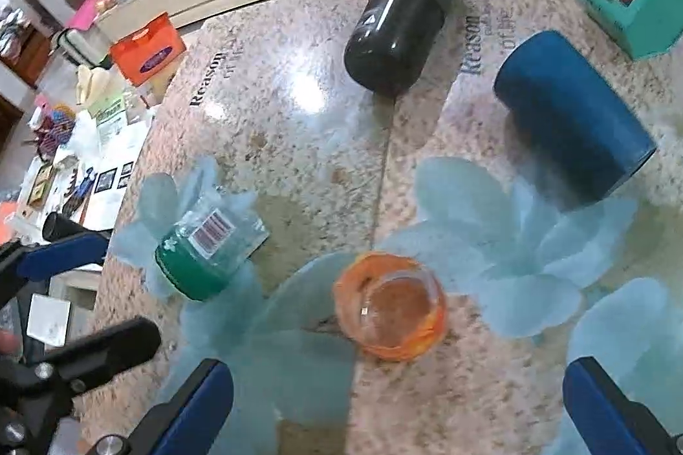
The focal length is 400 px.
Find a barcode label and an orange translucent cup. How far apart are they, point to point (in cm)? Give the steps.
Barcode label: pixel (207, 251), depth ≈ 26.5 cm
Orange translucent cup: pixel (391, 306), depth ≈ 27.7 cm
Offset across the image ≈ 13.9 cm
Depth offset = 27.7 - 26.5 = 1.2 cm
Straight-line distance = √(offset across the image² + depth offset²) = √(13.9² + 1.2²) = 14.0 cm
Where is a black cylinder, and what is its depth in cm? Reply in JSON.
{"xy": [401, 13], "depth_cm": 28.5}
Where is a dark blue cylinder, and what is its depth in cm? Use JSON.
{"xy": [575, 125], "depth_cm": 23.4}
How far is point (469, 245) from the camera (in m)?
0.279
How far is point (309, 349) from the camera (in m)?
0.279
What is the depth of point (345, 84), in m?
0.355
